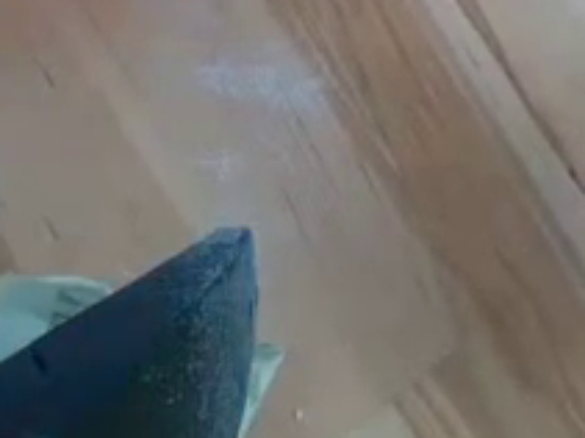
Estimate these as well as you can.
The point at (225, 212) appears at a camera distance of 21.4 cm.
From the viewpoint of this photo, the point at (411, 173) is 22.2 cm away.
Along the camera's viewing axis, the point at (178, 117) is 21.5 cm out.
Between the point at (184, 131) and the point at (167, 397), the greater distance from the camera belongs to the point at (184, 131).
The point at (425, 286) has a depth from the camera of 22.0 cm.
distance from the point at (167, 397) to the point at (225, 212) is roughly 13.2 cm
